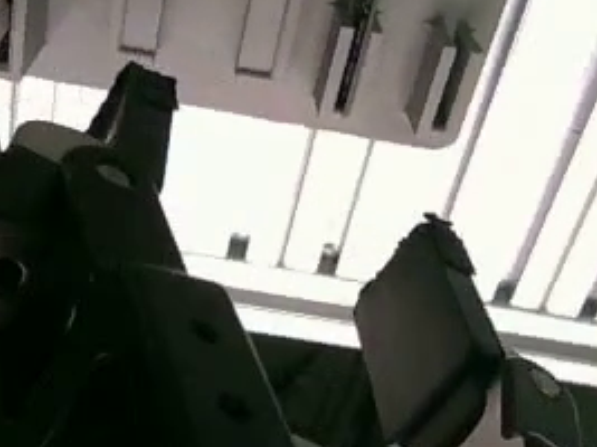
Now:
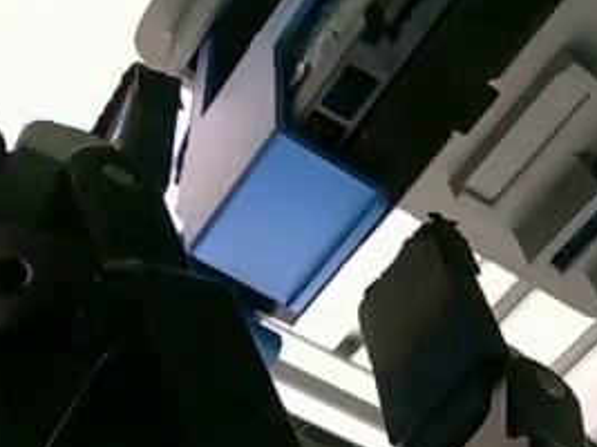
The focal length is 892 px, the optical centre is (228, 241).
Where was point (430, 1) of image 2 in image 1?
out of view
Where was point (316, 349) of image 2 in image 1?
[212, 260]
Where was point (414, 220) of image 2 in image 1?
[231, 114]
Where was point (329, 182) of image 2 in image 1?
out of view
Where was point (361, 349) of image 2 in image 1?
[252, 248]
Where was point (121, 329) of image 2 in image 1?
on the gripper
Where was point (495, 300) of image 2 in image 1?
[345, 163]
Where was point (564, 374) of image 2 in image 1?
[450, 212]
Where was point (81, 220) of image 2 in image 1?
on the gripper
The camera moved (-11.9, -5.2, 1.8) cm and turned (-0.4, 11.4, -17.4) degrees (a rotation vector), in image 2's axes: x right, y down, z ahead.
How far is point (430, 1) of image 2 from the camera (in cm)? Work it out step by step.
Match in image 1: out of view, so can't triangulate
Estimated depth ≈ 12.7 cm
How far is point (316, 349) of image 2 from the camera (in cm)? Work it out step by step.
Match in image 1: (212, 260)
Lens distortion: small
Corrected for the turn = (212, 260) rotated by (0.4, -11.4, 17.4) degrees = (30, 221)
Parallax in x = 30 − 316 = -286 px
Pixels from centre = 30 − 228 = -198 px
Depth = (focal length × move right − pixels from centre × move ahead) / parallax = (892 × (-11.9) − (-198) × 1.8) / (-286) = (-10614.8 − (-356.4)) / (-286) = -10258.4 / (-286) = 35.9 cm
